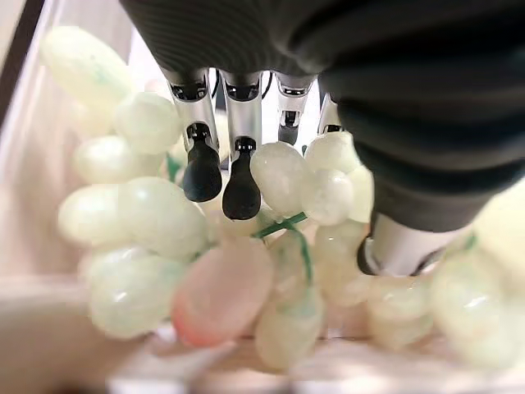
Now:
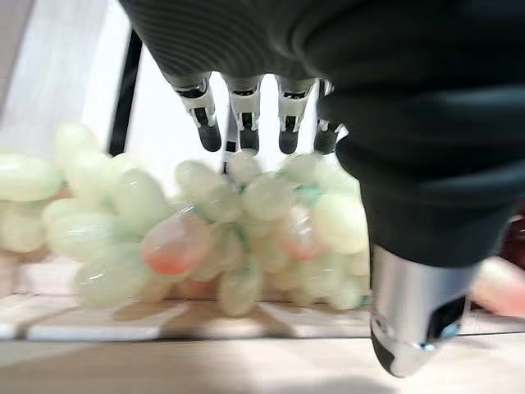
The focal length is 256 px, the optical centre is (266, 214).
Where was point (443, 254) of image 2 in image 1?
on the gripper
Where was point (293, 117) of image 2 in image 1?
on the gripper
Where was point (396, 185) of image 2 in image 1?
on the gripper
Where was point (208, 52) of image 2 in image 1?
on the gripper
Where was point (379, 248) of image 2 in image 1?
on the gripper
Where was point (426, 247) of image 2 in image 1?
on the gripper
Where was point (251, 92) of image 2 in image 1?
on the gripper
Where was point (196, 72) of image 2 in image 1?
on the gripper
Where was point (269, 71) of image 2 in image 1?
on the gripper
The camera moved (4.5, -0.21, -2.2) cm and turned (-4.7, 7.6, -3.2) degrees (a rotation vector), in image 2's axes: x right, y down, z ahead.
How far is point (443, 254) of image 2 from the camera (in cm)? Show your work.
Same point in image 1: it moves with the camera, so can't triangulate
Estimated depth ≈ 5.3 cm
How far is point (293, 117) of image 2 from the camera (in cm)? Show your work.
Same point in image 1: it moves with the camera, so can't triangulate
Estimated depth ≈ 14.3 cm
